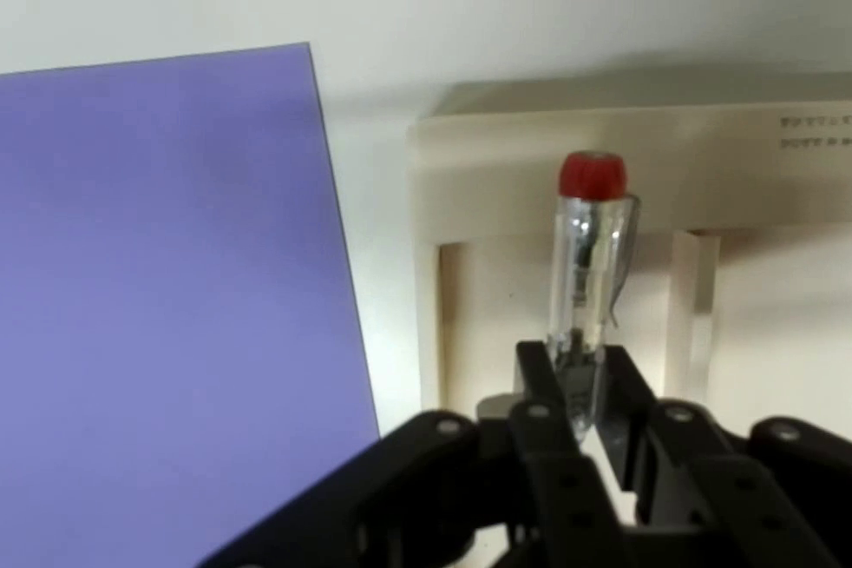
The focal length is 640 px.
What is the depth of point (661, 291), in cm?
22.0
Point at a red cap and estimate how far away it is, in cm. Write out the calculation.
Pixel: (593, 170)
Endpoints: (560, 176), (625, 176)
Size in the image = 625 - 560 = 65 px
Real size ~ 1.5 cm
Distance = focal length * real size / size in the image = 640 * 1.5 / 65 = 14.8 cm
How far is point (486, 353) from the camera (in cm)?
22.3
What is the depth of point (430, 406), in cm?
21.1
